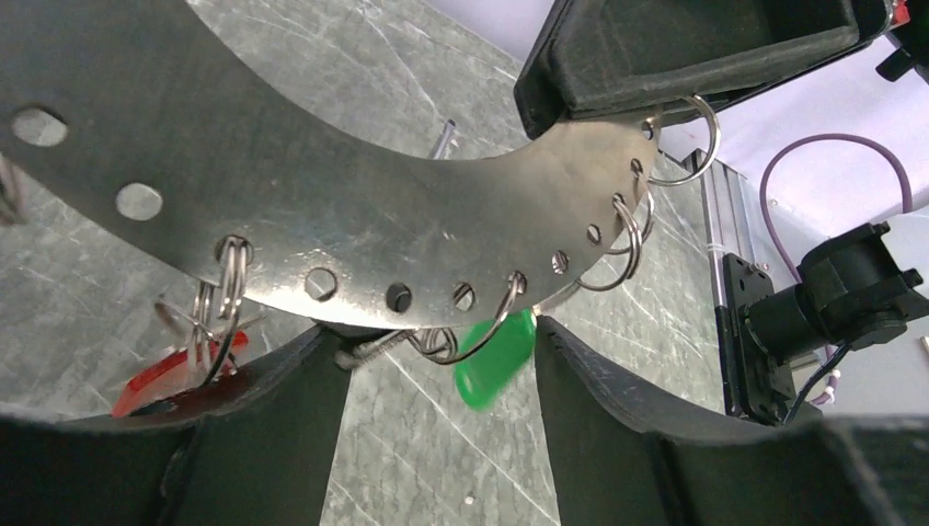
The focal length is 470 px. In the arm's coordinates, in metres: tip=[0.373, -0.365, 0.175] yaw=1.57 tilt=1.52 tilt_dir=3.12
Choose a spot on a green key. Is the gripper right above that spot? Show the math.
Green key: pixel (495, 359)
Where the gripper would land: (443, 321)
Error right in the image ≈ 0.010 m
Error up in the image ≈ -0.016 m
Image right, in the arm's axes = (cos(yaw), sin(yaw)) = (cos(1.57), sin(1.57)) = (0.001, 1.000)
Image up, in the arm's axes = (-sin(yaw), cos(yaw)) = (-1.000, 0.001)
Move = error right × image right + error up × image up = 0.010 × (0.001, 1.000) + (-0.016) × (-1.000, 0.001) = (0.016, 0.010) m
Target = tip + move = (0.373, -0.365) + (0.016, 0.010) = (0.389, -0.355) m
Distance to move = √(0.016² + 0.010²) = 0.019 m
Lined up (within 0.02 m)? 0.019 < 0.02, so yes
